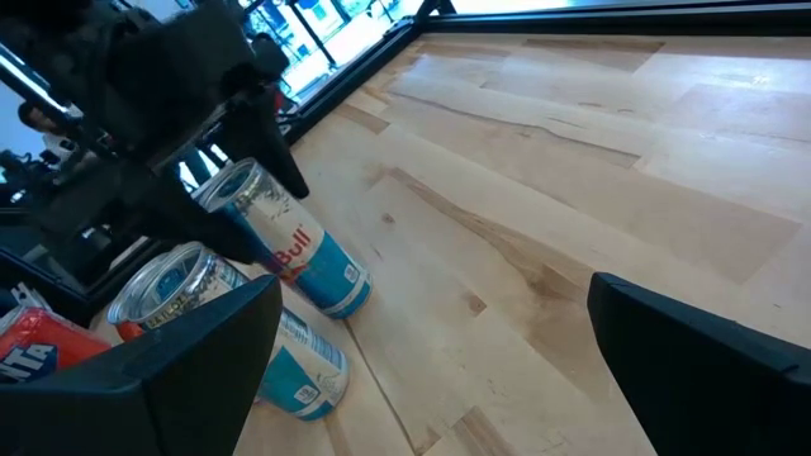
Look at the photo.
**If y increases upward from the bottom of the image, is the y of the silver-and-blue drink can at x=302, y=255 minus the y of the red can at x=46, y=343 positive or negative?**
positive

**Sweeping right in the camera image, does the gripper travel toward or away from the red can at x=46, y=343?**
away from

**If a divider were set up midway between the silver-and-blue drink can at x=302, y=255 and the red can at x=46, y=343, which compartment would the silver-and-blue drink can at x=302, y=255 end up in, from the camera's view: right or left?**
right

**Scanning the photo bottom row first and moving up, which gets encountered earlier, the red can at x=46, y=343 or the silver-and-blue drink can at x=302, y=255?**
the red can

